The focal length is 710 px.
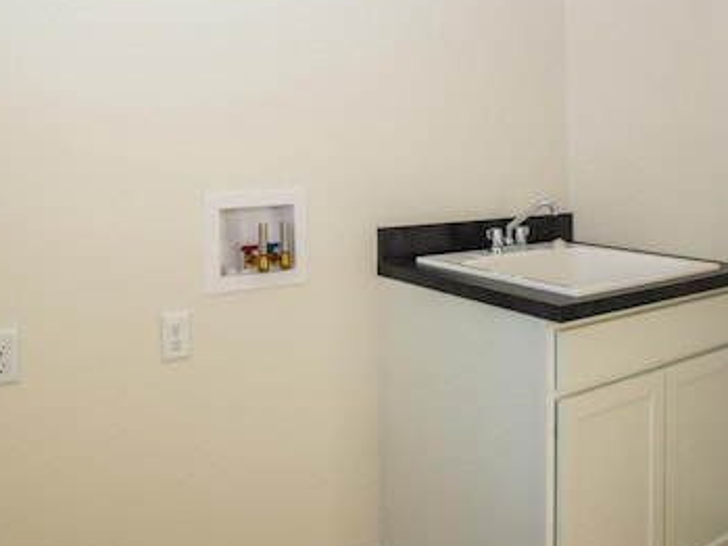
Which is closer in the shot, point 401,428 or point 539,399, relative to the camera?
point 539,399

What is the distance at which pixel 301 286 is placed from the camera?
1848 mm

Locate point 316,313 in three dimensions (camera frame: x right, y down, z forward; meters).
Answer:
(-0.13, 0.11, 1.88)

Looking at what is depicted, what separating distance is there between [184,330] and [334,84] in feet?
2.45

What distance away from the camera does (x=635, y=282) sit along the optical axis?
1.66m

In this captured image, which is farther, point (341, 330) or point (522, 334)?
point (341, 330)

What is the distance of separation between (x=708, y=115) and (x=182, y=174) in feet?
5.28

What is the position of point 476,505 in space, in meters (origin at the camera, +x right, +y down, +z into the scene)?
(0.26, 0.54, 1.71)

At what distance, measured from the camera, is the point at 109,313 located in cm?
154

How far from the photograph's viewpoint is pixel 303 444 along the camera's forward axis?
6.20 feet

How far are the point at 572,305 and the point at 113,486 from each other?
1.08 m

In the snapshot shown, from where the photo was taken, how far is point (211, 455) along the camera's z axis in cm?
173

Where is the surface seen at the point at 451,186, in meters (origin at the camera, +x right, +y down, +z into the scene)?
(0.26, -0.26, 2.14)

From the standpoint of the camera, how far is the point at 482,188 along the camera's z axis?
222 cm

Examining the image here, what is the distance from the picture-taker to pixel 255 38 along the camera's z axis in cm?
170

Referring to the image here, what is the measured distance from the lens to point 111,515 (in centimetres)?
160

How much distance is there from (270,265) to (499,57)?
1.03 m

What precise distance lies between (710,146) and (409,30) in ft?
3.28

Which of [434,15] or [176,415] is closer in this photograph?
[176,415]

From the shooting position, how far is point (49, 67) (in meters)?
1.43

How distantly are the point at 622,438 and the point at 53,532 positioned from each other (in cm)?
128
